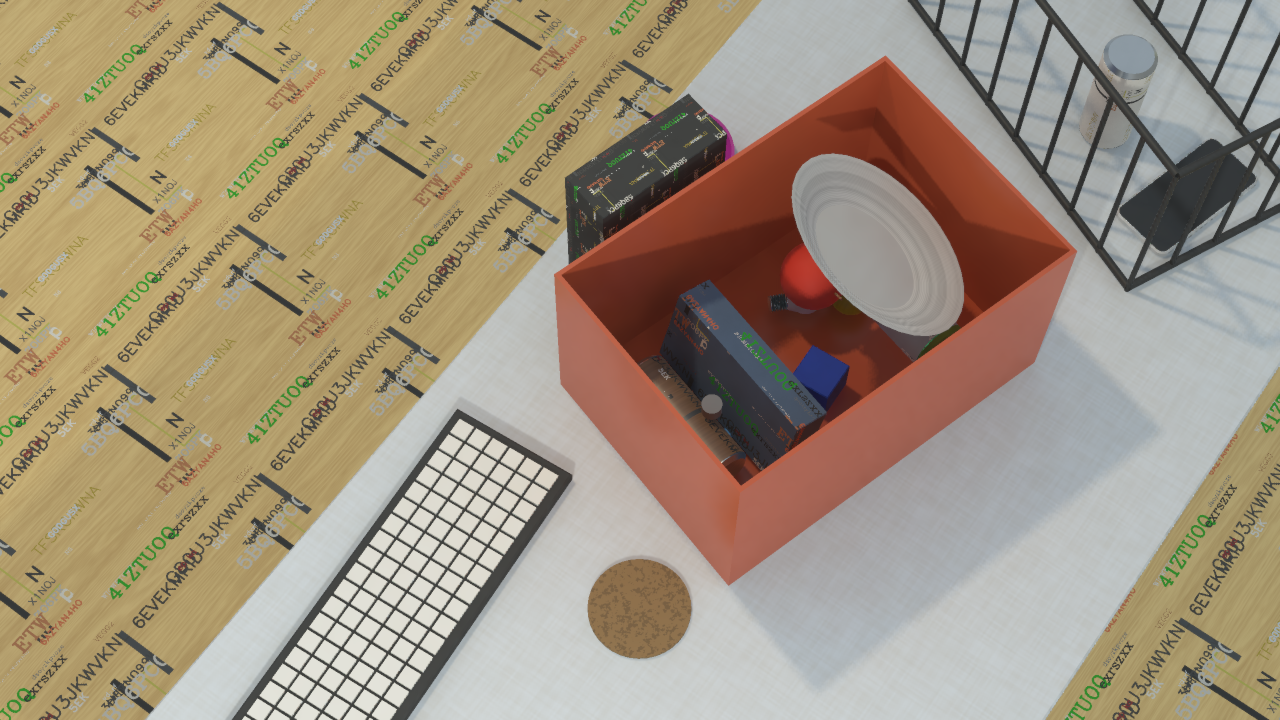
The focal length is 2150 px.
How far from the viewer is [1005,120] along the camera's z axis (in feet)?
7.233

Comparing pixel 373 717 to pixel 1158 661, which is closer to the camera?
pixel 373 717

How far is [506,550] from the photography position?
1983 millimetres

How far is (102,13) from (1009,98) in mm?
1395

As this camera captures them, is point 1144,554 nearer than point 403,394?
Yes

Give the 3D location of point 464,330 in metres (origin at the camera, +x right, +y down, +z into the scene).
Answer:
(-0.228, -0.038, 2.794)

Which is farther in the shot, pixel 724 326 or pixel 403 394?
pixel 403 394

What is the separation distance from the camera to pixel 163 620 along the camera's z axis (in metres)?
2.615

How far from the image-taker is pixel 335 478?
2700 millimetres

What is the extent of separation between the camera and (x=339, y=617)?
1956mm

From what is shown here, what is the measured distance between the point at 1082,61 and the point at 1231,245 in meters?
0.292

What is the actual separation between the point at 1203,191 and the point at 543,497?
0.678 meters

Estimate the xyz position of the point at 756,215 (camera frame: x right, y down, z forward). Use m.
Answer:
(0.112, -0.138, 2.064)

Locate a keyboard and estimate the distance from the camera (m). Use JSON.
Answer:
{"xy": [413, 581], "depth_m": 1.972}

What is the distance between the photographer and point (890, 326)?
6.137 feet

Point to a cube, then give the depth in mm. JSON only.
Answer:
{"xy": [822, 376], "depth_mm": 2035}

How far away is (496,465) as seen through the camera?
6.641 feet

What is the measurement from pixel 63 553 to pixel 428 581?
855 mm

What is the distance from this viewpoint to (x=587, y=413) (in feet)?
6.747
